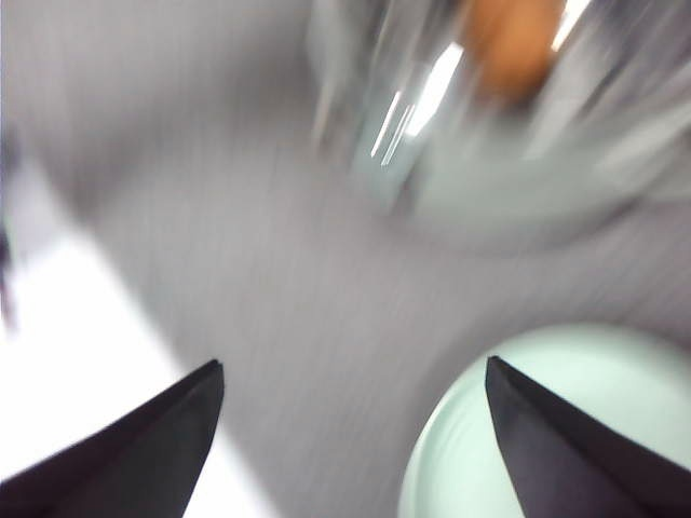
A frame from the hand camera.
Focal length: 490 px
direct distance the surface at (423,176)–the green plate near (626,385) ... 18 cm
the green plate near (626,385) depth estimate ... 30 cm
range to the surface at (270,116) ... 43 cm
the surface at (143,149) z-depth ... 44 cm
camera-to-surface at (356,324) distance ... 35 cm
